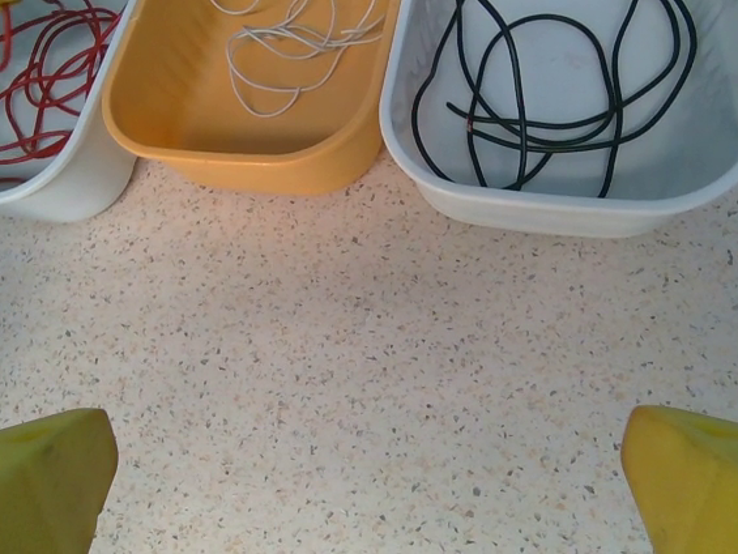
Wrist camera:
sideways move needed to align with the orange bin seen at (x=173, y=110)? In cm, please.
Left: 12.6 cm.
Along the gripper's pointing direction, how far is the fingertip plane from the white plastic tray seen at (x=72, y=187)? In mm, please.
Approx. 214 mm.
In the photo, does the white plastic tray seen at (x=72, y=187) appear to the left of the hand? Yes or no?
Yes.
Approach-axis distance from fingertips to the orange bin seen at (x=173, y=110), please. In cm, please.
Approx. 27.2 cm.
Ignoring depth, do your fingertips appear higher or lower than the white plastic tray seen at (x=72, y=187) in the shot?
Lower.
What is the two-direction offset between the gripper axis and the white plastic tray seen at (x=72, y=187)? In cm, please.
Left: 17.2 cm; down: 2.9 cm.
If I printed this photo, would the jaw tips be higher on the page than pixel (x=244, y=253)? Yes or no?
No.
